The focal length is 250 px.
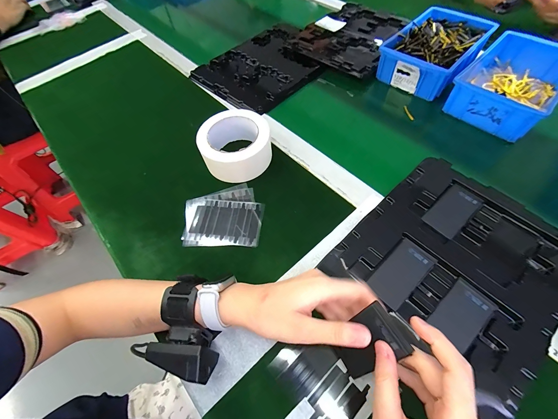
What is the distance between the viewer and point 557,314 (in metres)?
0.269

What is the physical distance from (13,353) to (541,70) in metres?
0.863

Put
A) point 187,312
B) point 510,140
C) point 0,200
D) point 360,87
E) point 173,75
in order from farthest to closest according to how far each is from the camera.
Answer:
point 0,200, point 173,75, point 360,87, point 510,140, point 187,312

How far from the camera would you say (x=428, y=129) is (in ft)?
1.753

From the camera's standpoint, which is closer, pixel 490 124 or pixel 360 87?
pixel 490 124

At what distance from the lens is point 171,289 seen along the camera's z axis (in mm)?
259

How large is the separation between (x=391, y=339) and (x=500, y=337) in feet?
0.512

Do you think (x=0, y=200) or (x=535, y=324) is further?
(x=0, y=200)

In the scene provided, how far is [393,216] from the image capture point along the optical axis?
34.4 cm

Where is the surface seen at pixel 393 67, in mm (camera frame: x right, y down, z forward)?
(222, -276, 485)

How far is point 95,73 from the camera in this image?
64.7 cm

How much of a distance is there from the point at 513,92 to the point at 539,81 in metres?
0.079

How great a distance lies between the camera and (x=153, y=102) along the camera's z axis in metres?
0.724

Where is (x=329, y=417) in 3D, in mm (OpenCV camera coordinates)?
(50, 206, 248)

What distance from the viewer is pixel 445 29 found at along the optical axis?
1.653 ft

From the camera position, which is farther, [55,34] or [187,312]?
[55,34]

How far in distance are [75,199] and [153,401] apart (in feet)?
3.637

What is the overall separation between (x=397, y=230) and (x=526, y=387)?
0.189 meters

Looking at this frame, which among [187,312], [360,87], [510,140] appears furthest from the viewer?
[360,87]

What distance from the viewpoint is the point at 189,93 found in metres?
0.730

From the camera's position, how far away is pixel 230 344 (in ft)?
0.942

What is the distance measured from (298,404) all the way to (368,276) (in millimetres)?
157

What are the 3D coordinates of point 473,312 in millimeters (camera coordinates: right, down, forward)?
(217, 115, 280)
